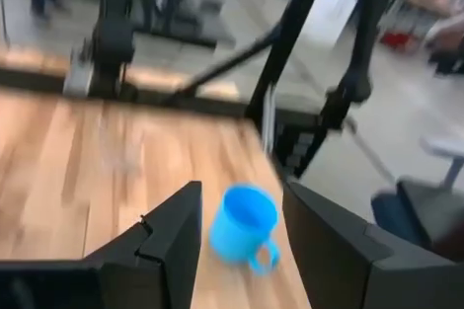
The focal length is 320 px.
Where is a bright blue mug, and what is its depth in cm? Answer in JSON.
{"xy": [244, 230], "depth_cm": 42.7}
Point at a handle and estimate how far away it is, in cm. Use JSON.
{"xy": [262, 270], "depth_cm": 48.8}
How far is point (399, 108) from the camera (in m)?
3.41
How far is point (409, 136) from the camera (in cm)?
290.3
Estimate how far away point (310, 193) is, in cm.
9.4
